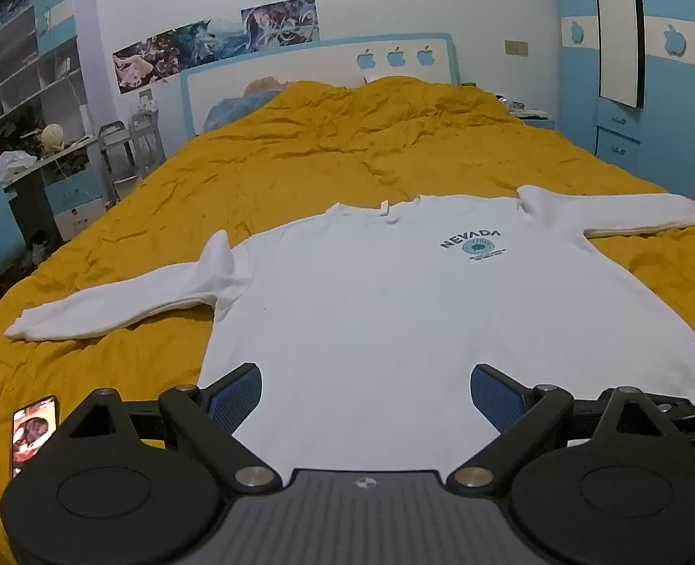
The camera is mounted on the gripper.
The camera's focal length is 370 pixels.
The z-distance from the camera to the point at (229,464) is 6.5 cm.
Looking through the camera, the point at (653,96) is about 115.1 cm away.
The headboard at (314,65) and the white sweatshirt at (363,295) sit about 177.5 cm from each other.
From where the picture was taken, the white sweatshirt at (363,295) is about 43.0 cm away.
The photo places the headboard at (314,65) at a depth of 175.2 cm.
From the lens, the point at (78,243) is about 72.7 cm away.
